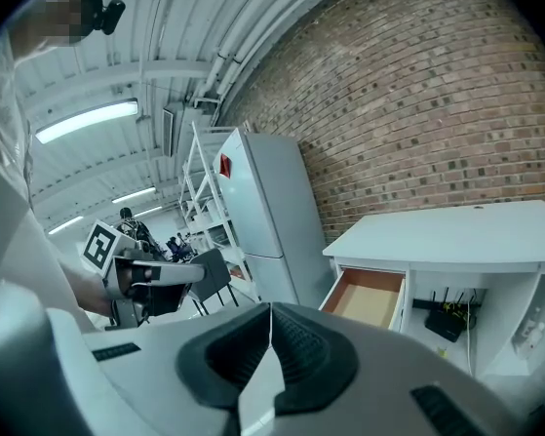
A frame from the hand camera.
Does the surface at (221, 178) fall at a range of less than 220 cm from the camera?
Yes
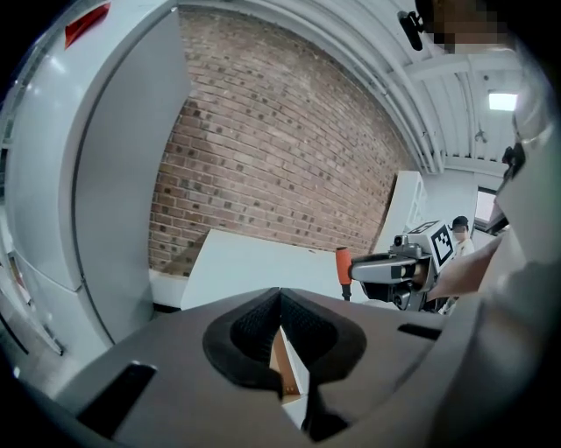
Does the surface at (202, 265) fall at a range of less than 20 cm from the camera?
No
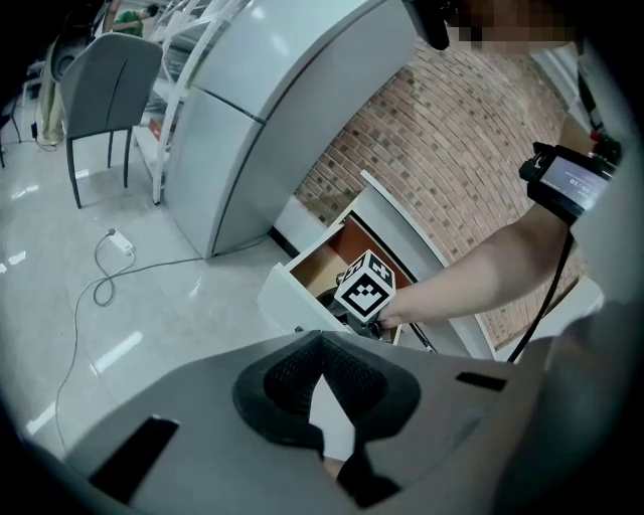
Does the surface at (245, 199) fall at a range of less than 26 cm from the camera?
No
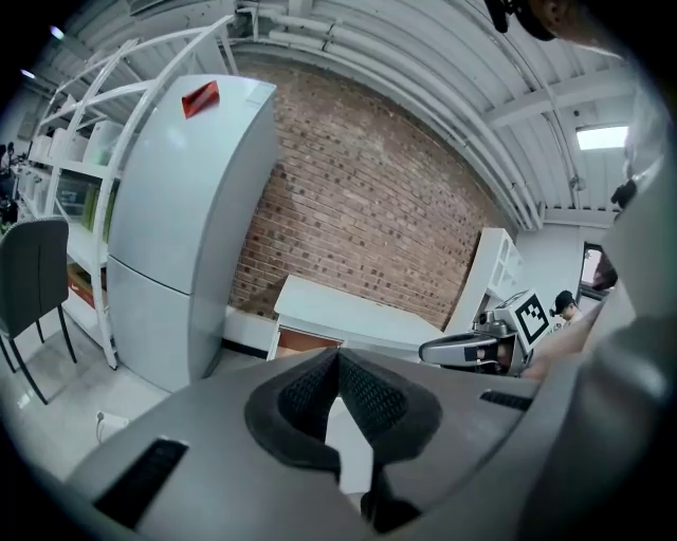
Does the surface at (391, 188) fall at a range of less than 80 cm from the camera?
No
